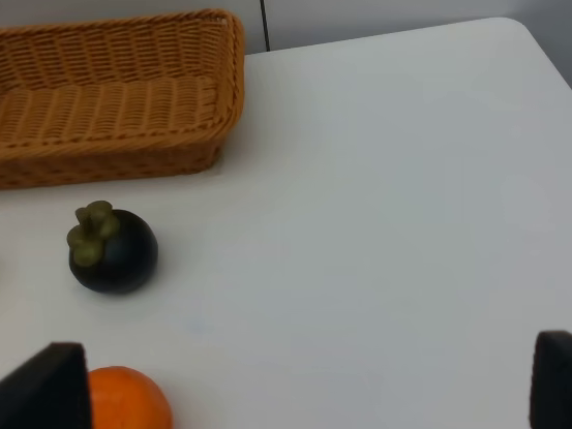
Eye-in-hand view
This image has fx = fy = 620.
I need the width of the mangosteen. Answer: 7 cm.
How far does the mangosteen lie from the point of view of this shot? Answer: 44 cm.
